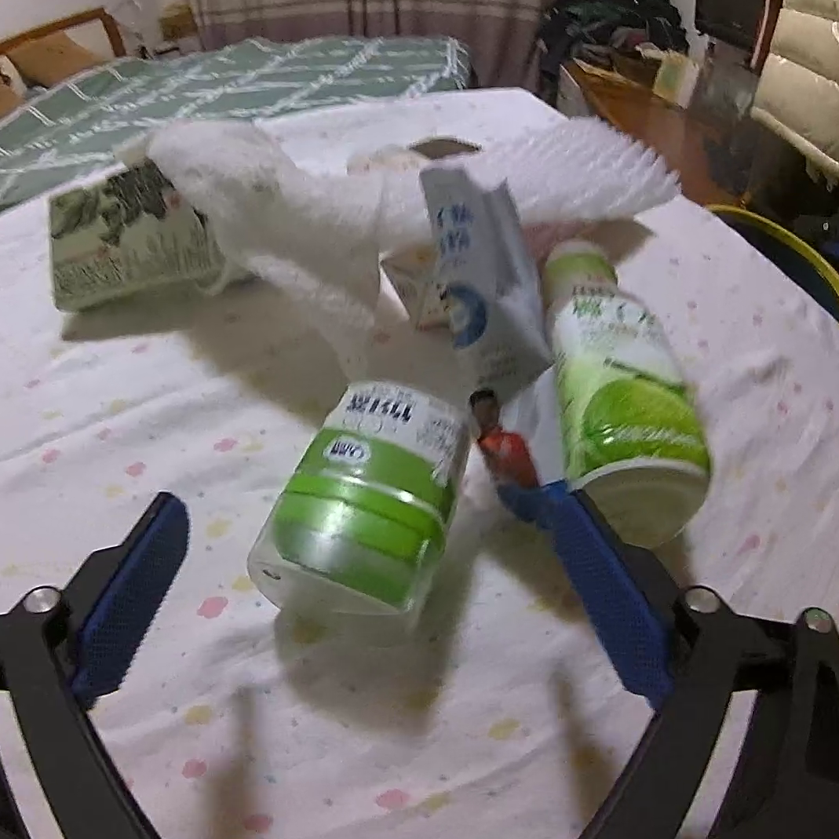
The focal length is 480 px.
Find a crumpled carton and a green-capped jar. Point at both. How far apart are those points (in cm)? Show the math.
Crumpled carton: at (487, 279), depth ≈ 14.5 cm
Green-capped jar: at (370, 498), depth ≈ 12.2 cm
Gap across the image ≈ 7.2 cm
Depth gap = 14.5 - 12.2 = 2.3 cm
Total distance = √(gap across the image² + depth gap²) = √(7.2² + 2.3²) = 7.6 cm
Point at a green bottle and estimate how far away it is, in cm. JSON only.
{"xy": [621, 396], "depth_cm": 13.3}
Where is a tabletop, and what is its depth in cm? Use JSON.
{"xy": [95, 420], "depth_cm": 20.4}
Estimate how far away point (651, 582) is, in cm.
6.7
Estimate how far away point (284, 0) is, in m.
2.408
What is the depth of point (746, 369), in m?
0.208
